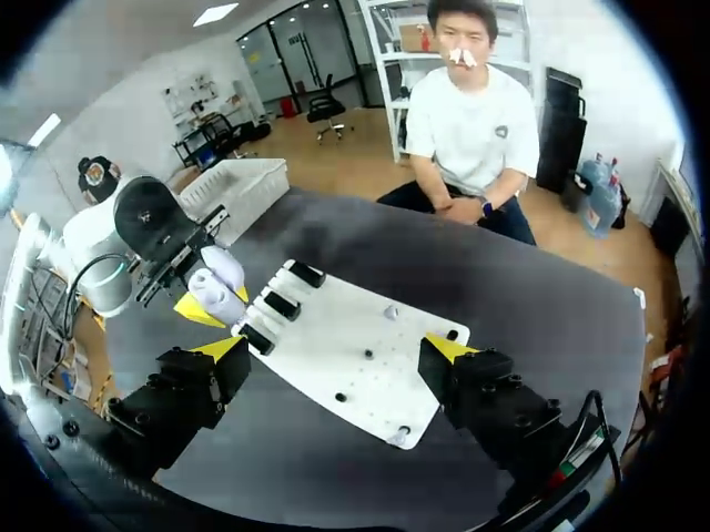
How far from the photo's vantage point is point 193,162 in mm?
2869

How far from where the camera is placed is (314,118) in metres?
2.422

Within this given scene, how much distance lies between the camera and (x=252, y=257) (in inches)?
16.94

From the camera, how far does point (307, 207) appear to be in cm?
49.1

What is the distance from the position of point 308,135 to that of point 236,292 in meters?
3.369

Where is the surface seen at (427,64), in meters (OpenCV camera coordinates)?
(0.719, -1.631, 1.371)

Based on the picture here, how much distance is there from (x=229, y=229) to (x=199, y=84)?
442.7cm

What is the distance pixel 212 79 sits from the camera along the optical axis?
2859mm

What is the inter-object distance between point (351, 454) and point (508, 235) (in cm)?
73.1

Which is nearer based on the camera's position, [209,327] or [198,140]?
[209,327]

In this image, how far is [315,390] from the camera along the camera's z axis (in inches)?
9.57

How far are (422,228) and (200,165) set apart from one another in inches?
143.57

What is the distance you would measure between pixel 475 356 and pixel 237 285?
0.483ft

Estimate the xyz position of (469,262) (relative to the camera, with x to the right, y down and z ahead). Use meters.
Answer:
(0.188, 0.005, 0.311)

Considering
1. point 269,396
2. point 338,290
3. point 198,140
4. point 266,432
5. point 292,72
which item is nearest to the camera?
point 266,432

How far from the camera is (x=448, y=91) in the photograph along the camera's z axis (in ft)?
1.823

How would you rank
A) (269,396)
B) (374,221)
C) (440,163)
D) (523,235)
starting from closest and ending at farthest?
1. (269,396)
2. (374,221)
3. (523,235)
4. (440,163)

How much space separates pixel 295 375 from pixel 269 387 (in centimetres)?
4.4

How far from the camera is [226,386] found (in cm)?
7.3

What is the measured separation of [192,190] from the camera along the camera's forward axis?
609 millimetres

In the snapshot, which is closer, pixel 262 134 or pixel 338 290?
pixel 338 290

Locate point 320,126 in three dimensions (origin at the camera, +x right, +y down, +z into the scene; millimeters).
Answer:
(-334, -2007, 3175)
